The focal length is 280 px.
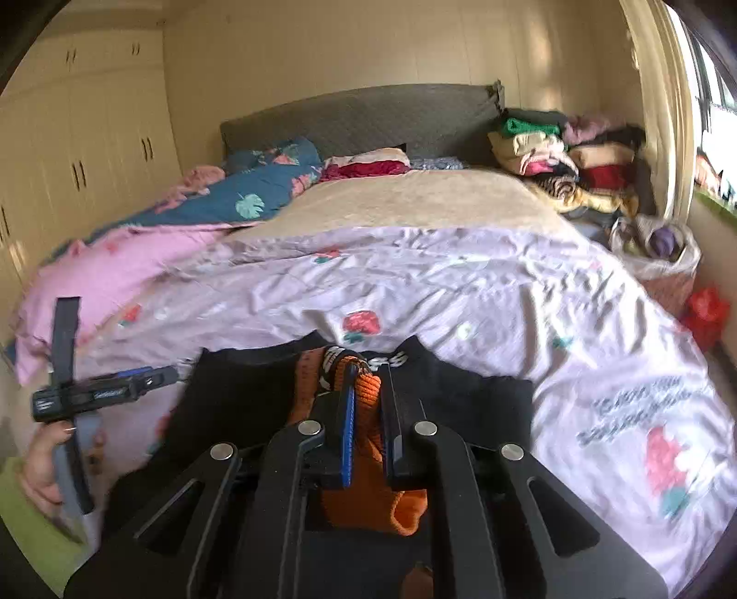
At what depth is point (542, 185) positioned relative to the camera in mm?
1164

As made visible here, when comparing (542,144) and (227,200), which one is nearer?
(227,200)

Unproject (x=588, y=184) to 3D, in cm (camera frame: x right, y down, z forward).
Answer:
(118.7, -63.1, 105.9)

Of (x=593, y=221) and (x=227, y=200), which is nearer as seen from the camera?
(x=227, y=200)

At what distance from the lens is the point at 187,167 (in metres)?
2.149

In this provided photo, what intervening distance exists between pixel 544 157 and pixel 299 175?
4.101ft

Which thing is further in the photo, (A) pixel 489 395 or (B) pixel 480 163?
(B) pixel 480 163

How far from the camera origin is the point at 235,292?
514 mm

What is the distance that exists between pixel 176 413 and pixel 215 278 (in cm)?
38.2

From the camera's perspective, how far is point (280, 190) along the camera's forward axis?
1.080m

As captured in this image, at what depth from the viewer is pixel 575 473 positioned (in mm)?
170

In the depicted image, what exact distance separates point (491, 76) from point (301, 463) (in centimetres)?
238.0

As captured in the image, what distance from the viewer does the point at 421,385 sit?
288mm

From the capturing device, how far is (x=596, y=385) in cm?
23.9

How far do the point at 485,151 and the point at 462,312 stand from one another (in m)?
1.685

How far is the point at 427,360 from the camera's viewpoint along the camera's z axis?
1.019ft

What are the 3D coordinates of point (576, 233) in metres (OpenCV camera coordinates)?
(0.595, -0.195, 0.619)

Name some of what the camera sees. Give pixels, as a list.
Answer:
- red bag (704,314)
- orange sleeve cuff (368,497)
